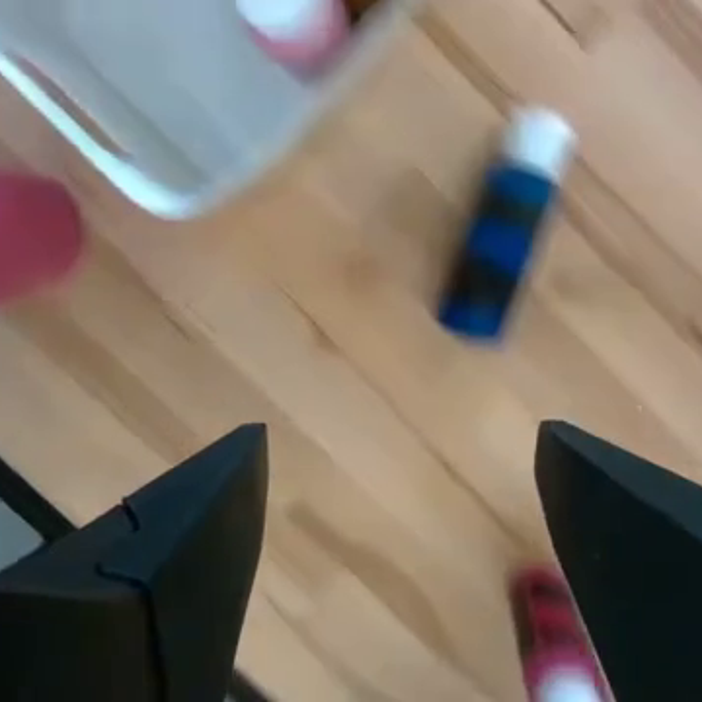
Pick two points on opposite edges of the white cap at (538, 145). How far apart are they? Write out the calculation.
True size ~ 2.4 cm
Edges: (529, 167), (554, 112)
Size in the image = sqrt((554 - 529)**2 + (167 - 112)**2) = 60 px
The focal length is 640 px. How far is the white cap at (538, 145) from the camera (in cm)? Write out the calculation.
Depth = focal length * true size / size in the image = 640 * 2.4 / 60 = 25.6 cm
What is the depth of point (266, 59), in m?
0.290
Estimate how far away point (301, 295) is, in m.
0.318
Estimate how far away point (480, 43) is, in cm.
28.1
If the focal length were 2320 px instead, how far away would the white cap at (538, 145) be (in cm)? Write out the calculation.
Depth = focal length * true size / size in the image = 2320 * 2.4 / 60 = 92.8 cm
